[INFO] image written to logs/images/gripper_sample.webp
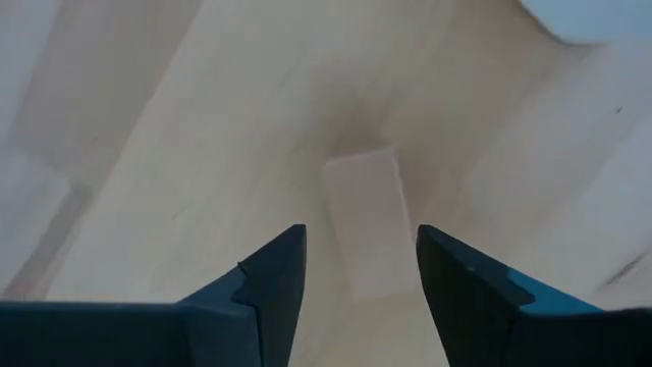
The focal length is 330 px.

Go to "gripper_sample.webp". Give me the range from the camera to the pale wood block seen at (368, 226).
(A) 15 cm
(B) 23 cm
A
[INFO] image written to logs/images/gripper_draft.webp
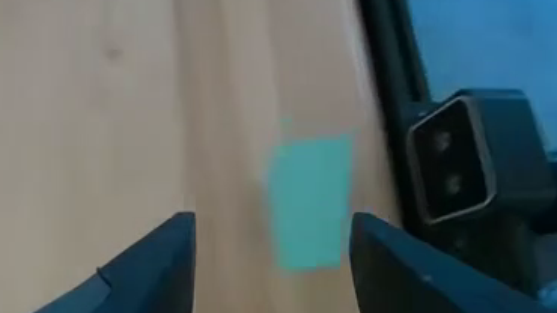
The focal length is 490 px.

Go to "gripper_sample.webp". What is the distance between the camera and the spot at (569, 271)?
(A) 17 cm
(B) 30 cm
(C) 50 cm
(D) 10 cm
A
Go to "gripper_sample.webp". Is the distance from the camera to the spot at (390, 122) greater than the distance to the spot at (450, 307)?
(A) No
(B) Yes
B
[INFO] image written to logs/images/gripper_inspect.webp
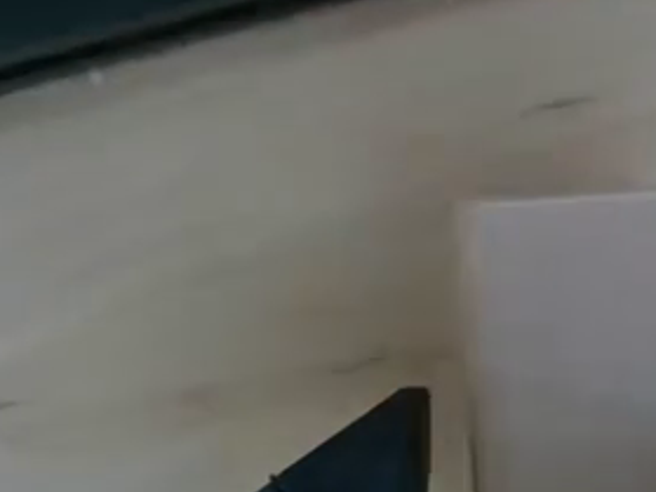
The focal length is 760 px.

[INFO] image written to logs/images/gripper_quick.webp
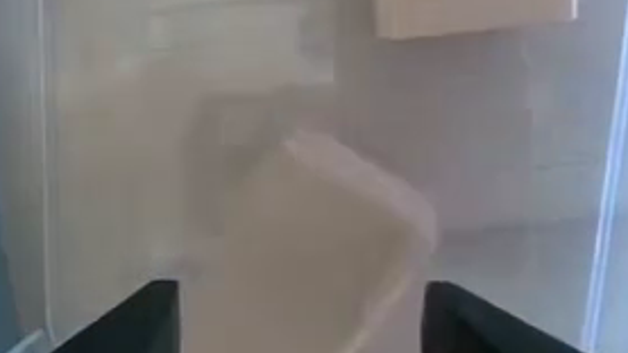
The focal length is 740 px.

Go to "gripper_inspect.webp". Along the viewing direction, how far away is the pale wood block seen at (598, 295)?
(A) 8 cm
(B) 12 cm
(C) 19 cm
A
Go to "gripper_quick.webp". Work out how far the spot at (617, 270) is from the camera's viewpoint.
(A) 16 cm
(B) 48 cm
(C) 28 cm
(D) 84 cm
A
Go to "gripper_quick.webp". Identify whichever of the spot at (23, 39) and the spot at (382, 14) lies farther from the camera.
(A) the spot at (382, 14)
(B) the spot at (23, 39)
B
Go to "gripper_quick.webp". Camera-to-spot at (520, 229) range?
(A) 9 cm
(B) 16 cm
B
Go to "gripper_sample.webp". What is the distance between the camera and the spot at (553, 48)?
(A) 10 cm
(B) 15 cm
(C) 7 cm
B
